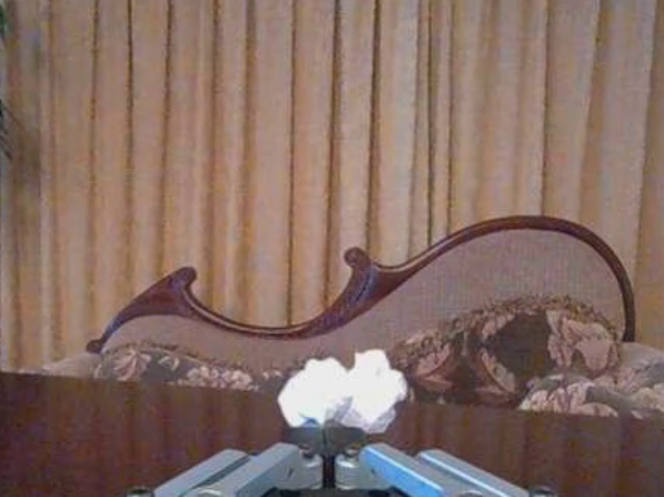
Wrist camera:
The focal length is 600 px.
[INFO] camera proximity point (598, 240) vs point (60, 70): point (598, 240)
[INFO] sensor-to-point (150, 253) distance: 2.5 m
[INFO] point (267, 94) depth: 2.5 m
